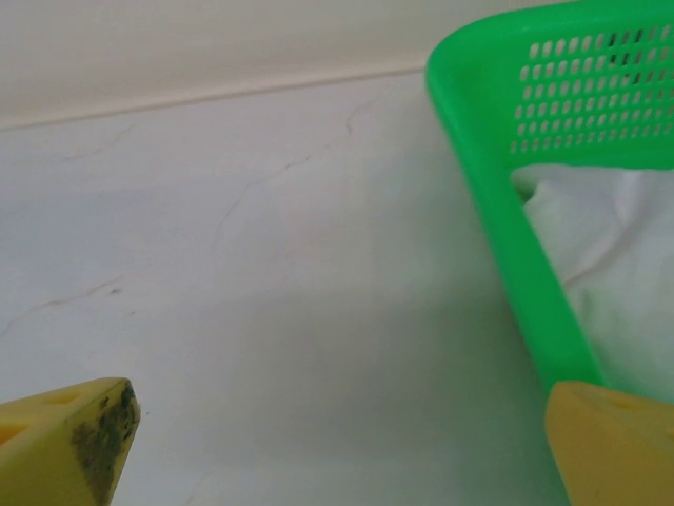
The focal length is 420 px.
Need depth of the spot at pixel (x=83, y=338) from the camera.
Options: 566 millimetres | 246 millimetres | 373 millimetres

246 millimetres

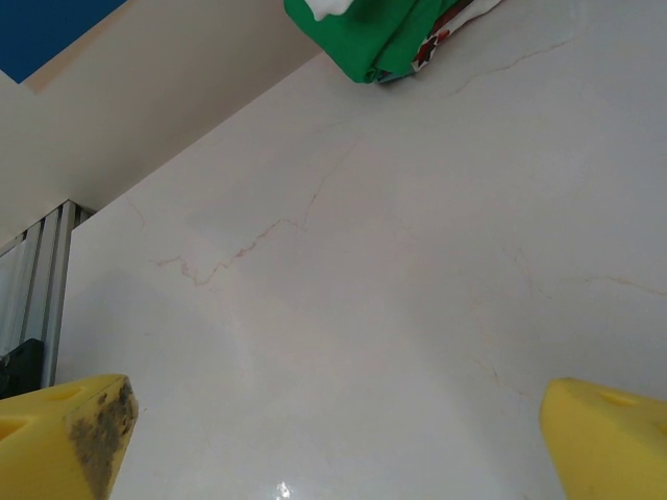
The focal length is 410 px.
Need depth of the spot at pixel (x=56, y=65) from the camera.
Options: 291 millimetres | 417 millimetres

417 millimetres

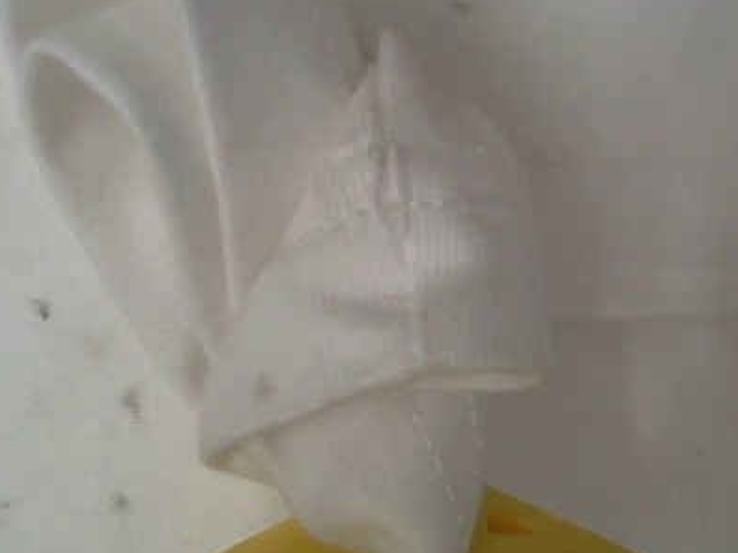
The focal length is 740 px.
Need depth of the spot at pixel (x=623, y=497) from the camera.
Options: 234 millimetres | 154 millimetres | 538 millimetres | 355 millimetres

154 millimetres

